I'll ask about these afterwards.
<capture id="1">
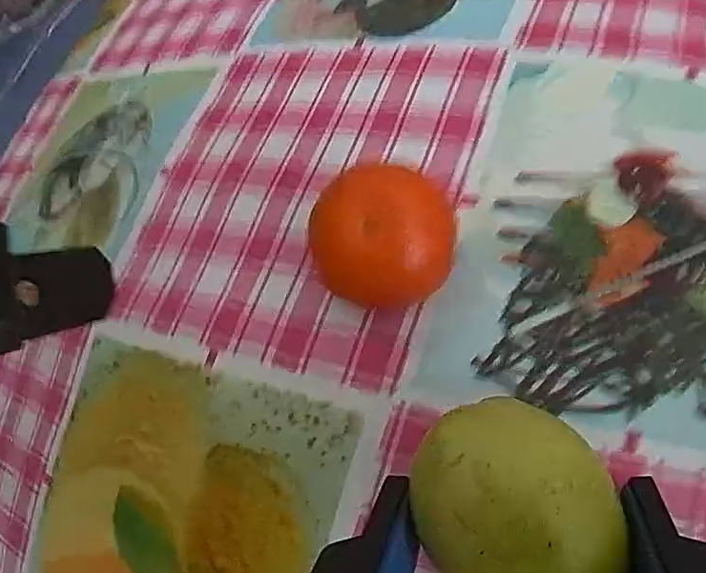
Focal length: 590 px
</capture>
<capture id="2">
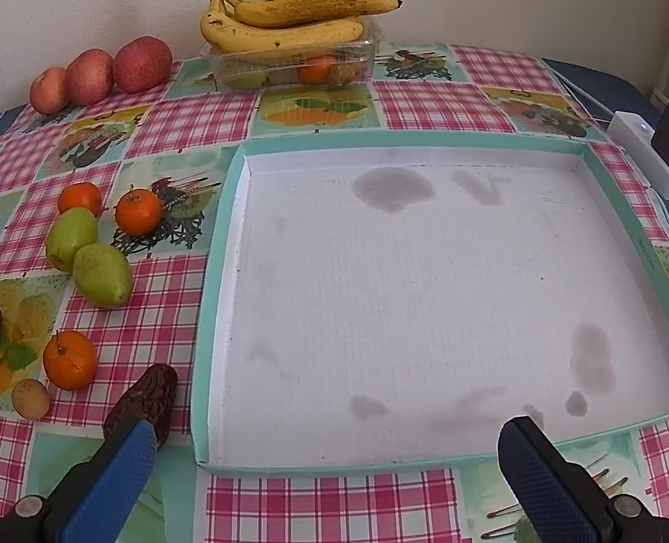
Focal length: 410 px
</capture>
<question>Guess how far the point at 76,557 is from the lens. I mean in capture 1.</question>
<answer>Somewhere near 16.9 cm.</answer>
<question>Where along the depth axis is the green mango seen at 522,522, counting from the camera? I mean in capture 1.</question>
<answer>8.9 cm, roughly.</answer>
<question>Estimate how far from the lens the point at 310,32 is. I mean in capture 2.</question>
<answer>I'd estimate 36.2 cm.</answer>
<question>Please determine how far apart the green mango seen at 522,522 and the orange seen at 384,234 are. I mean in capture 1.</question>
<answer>About 7.6 cm apart.</answer>
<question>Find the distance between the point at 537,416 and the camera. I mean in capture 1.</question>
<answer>I'd estimate 10.3 cm.</answer>
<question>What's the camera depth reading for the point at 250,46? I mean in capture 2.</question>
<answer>Maybe 35.5 cm.</answer>
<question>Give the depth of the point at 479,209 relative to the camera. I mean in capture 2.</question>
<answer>Estimated at 28.1 cm.</answer>
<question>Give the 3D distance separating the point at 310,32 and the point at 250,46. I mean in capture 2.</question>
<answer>The distance is about 6.2 cm.</answer>
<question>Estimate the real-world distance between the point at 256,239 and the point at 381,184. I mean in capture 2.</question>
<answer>Roughly 10.1 cm in a straight line.</answer>
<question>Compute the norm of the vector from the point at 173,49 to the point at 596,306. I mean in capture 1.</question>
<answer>Estimated: 23.9 cm.</answer>
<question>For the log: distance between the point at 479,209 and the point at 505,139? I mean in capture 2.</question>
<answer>Somewhere around 7.0 cm.</answer>
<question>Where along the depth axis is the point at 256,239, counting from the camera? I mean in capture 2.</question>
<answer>About 27.0 cm.</answer>
